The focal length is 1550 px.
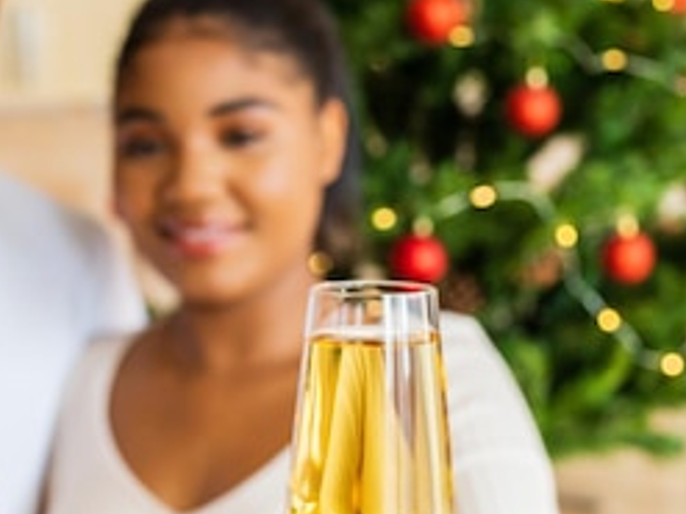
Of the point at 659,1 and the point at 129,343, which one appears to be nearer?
the point at 129,343

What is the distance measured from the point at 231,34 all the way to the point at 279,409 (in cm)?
25

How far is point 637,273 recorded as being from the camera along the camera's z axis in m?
1.62

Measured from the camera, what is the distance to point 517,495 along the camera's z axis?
91 centimetres

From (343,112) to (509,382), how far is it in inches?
9.8

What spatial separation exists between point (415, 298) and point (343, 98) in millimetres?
451

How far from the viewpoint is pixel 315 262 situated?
1528 millimetres

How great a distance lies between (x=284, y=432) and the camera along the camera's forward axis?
1.00 meters

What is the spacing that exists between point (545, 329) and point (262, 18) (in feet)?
2.34

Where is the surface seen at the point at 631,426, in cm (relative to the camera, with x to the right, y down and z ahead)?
(31, 18, 166)

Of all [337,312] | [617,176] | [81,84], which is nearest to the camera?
[337,312]

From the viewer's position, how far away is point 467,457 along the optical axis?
917mm

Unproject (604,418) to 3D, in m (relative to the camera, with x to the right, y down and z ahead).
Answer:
(0.28, 0.17, 1.65)

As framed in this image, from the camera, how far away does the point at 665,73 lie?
1.66 m

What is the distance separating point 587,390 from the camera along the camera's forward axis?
159 cm

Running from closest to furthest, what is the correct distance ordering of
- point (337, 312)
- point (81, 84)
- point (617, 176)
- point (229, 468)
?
point (337, 312) → point (229, 468) → point (617, 176) → point (81, 84)

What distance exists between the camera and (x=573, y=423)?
1655mm

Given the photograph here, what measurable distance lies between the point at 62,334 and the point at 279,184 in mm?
217

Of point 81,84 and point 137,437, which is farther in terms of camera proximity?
point 81,84

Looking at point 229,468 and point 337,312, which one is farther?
point 229,468

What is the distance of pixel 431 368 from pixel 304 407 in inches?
2.4

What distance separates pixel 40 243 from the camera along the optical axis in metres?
1.17

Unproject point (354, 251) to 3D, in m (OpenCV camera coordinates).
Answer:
(0.01, 0.00, 1.34)
